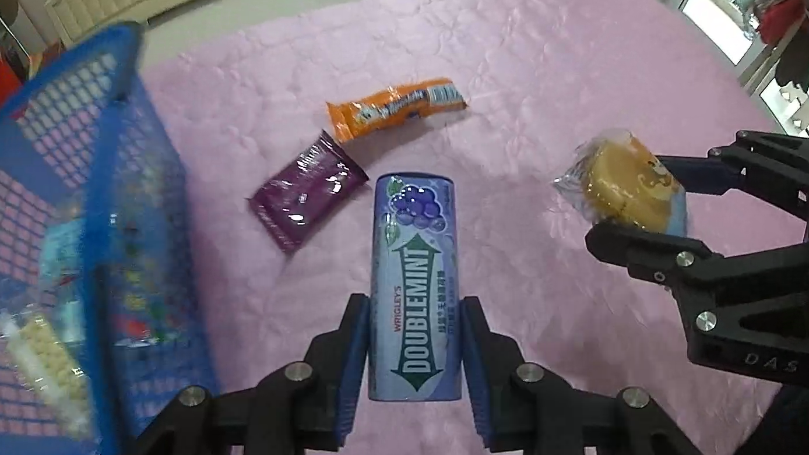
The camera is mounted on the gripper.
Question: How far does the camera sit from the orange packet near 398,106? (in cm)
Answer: around 25.1 centimeters

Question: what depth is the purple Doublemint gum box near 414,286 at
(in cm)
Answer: around 11.2 centimeters

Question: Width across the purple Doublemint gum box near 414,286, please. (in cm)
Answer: around 2.8 centimeters

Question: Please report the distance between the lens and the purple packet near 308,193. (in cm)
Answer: around 23.3 centimeters

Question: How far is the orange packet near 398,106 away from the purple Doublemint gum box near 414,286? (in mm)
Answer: around 171 millimeters

